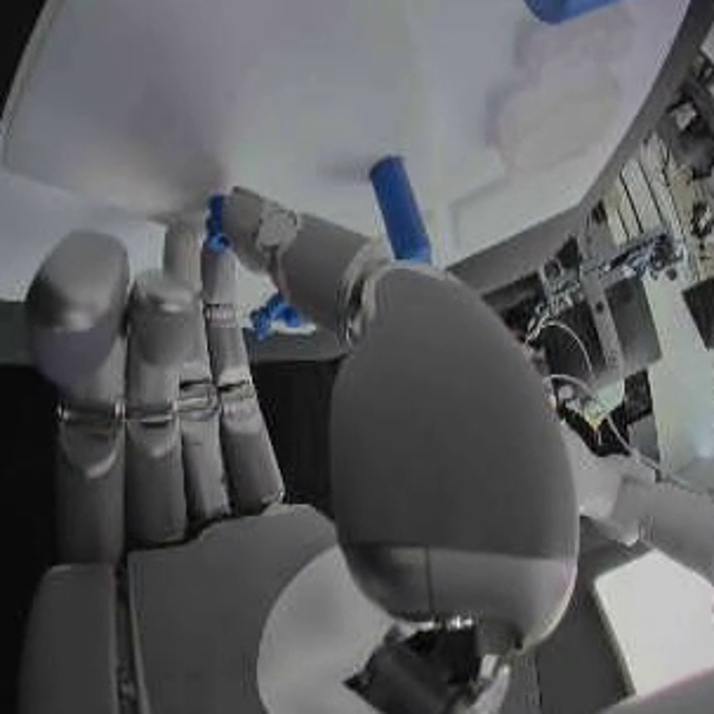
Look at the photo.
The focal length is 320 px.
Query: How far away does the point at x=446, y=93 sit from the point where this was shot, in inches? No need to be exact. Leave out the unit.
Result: 5
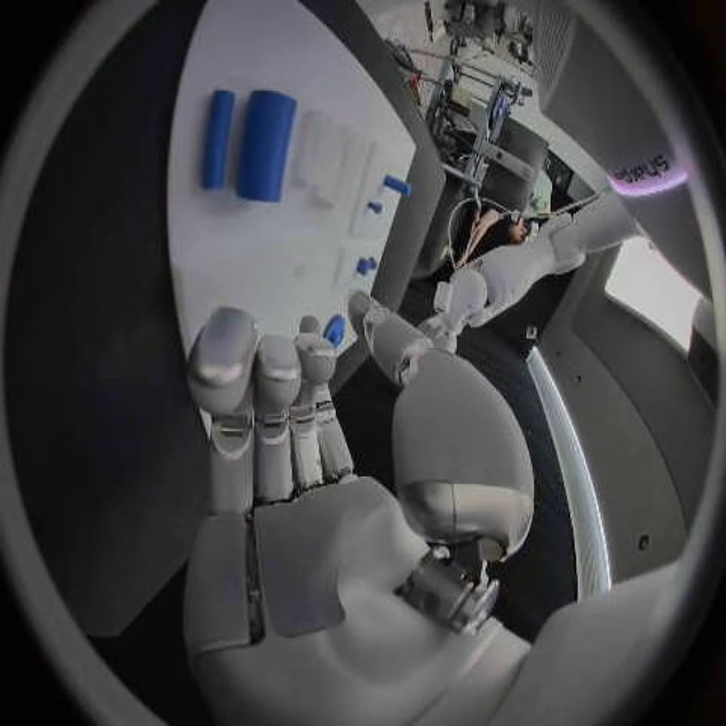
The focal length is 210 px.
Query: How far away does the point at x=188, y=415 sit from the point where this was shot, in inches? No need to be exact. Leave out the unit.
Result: 7
